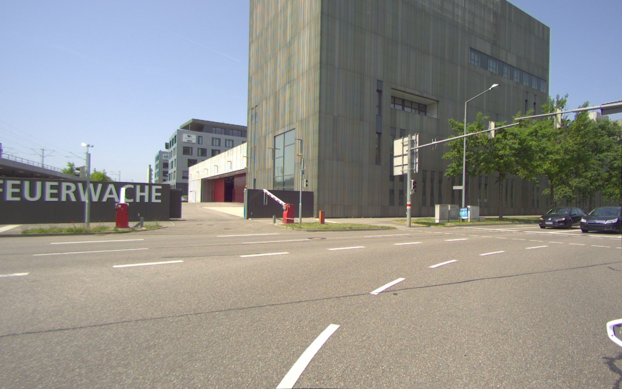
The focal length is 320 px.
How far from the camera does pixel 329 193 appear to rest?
27.7 m

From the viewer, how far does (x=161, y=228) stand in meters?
16.3

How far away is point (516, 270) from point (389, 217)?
787 inches

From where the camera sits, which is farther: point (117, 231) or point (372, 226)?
point (372, 226)

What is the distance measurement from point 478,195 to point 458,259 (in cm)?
3518

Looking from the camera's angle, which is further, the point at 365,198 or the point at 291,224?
the point at 365,198

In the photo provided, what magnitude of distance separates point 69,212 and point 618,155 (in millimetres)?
50670

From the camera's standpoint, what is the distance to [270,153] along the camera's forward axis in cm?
3485

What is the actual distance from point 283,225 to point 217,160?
39.4m

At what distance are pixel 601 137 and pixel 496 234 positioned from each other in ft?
114

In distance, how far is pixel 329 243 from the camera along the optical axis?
11.4 m

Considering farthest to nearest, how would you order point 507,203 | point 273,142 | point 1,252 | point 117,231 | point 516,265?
point 507,203 > point 273,142 > point 117,231 > point 1,252 > point 516,265

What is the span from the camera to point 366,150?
97.8ft

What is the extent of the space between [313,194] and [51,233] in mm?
17569

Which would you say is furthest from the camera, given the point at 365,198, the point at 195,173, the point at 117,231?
the point at 195,173

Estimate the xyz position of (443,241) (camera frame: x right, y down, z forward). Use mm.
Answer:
(4924, 1614, 12038)

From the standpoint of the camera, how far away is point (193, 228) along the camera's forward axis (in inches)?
656

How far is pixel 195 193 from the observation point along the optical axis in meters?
70.7

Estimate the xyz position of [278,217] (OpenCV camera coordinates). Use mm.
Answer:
(-2667, 1482, 24399)

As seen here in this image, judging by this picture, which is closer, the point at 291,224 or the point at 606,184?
the point at 291,224

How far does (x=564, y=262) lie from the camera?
786 centimetres

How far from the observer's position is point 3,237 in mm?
12468

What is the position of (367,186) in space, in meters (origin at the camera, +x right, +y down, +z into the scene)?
(5.10, -0.92, 29.85)
